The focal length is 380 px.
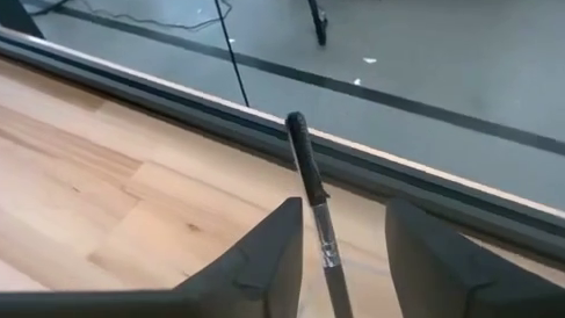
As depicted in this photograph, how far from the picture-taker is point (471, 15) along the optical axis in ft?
6.395

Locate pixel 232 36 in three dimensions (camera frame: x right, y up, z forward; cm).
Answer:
(-26.2, 65.3, 201.5)

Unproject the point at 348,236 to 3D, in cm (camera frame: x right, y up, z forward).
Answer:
(3.9, -4.6, 22.2)

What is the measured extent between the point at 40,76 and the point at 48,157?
11.2cm

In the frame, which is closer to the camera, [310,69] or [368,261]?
[368,261]

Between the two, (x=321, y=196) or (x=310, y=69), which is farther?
(x=310, y=69)

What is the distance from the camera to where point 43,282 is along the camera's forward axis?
0.222 metres

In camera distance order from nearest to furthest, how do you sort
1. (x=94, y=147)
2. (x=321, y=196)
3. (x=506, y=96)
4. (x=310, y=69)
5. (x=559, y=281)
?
(x=321, y=196) → (x=559, y=281) → (x=94, y=147) → (x=506, y=96) → (x=310, y=69)

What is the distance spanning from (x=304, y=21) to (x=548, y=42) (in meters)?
1.243

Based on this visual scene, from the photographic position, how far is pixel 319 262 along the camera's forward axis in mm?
213

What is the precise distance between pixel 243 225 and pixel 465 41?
1.942m

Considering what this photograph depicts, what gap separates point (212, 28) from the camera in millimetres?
2098

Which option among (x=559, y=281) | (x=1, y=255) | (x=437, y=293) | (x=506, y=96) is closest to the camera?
(x=437, y=293)

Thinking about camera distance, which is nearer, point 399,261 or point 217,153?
point 399,261

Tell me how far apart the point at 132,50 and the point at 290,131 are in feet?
6.999

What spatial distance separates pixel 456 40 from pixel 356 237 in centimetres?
191.8

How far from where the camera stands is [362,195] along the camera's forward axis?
0.239 meters

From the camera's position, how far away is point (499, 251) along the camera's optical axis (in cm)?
20.2

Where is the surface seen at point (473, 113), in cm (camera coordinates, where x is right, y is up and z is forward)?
(79.0, 18.8, 148.9)

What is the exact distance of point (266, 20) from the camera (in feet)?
6.854

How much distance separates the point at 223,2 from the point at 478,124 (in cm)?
161.4

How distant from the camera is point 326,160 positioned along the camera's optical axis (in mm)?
242

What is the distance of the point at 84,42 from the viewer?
2.109 meters
